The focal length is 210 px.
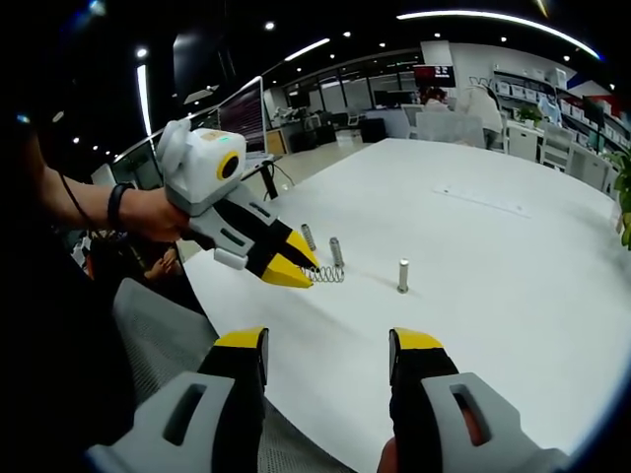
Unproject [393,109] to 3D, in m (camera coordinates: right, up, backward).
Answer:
(1.551, 2.893, -3.764)

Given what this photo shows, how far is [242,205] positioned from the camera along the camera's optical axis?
0.205 metres

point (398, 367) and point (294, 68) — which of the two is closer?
point (398, 367)

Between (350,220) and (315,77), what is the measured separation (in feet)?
20.498

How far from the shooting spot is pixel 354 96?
4.741m

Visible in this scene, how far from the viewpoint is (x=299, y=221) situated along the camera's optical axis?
0.521 m

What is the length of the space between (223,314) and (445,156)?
3.012ft

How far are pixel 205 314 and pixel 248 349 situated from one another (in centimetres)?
37.1

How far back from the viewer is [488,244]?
30.2 centimetres

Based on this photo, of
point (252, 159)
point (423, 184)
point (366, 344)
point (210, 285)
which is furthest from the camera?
point (252, 159)

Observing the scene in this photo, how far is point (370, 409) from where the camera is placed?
6.61 inches

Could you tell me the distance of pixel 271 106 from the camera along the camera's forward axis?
16.486 feet

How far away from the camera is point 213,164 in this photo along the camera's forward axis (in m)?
0.142

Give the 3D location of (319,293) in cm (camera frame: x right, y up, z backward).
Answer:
(-0.6, -8.3, -32.4)

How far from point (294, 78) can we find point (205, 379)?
6727mm

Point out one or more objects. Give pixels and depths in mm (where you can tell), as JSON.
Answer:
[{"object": "bare pin", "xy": [403, 277], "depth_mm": 268}, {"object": "spring", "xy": [327, 275]}]

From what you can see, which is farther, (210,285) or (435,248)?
(210,285)

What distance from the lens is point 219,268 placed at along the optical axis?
0.439m
